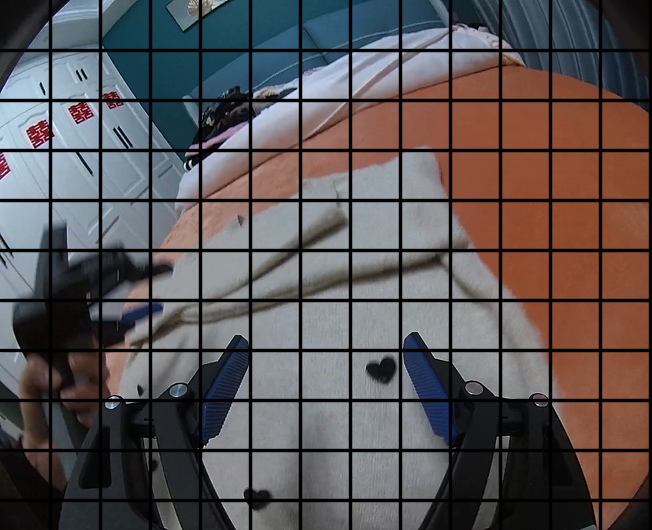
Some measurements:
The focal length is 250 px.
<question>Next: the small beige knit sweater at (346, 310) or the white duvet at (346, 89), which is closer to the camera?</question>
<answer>The small beige knit sweater</answer>
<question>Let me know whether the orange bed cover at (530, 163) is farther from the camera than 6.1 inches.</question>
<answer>Yes</answer>
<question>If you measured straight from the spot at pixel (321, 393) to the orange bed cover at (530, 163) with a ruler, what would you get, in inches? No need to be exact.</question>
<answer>13 inches</answer>
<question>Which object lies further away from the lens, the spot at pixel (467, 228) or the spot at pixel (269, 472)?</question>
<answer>The spot at pixel (467, 228)</answer>
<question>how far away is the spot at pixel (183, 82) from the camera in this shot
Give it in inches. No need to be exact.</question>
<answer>47 inches</answer>
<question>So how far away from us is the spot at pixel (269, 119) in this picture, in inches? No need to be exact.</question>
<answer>28 inches</answer>
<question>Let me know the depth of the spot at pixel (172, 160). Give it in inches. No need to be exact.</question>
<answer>65 inches</answer>
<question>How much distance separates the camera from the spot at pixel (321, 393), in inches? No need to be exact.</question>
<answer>6 inches</answer>
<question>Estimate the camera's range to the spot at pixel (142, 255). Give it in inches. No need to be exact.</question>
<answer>48 inches</answer>
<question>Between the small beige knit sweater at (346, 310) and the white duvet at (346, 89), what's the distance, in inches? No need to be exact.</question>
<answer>32 inches</answer>
